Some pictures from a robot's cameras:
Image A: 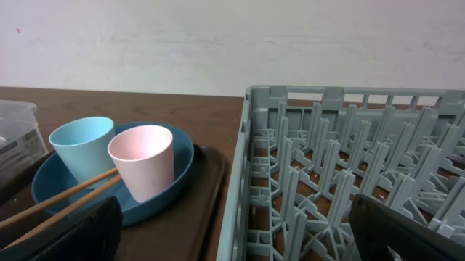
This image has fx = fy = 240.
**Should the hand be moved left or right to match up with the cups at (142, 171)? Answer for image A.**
left

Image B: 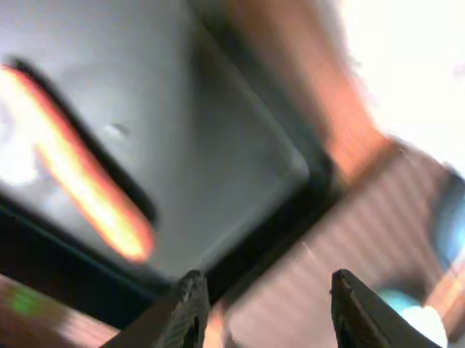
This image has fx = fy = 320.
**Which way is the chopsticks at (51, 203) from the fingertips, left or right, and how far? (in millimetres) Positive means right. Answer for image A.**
-188

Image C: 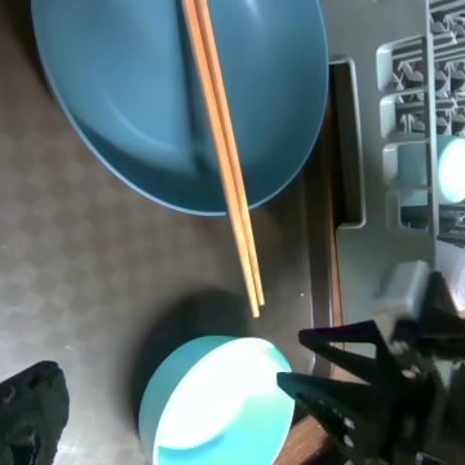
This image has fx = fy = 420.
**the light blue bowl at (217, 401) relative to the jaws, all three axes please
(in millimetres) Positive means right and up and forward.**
[-32, -194, 169]

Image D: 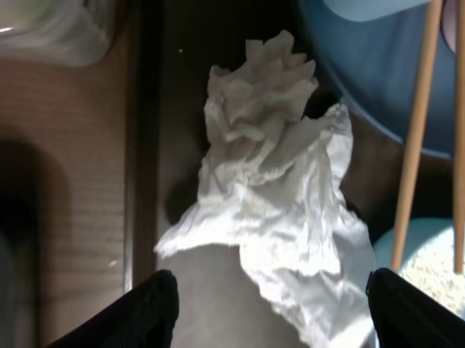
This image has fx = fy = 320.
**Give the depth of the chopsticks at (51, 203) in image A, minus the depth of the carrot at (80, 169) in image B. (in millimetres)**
54

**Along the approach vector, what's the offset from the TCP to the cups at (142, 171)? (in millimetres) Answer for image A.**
145

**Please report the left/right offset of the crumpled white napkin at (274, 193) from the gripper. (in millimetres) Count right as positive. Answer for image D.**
3

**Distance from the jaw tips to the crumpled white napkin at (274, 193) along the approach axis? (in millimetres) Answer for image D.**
65

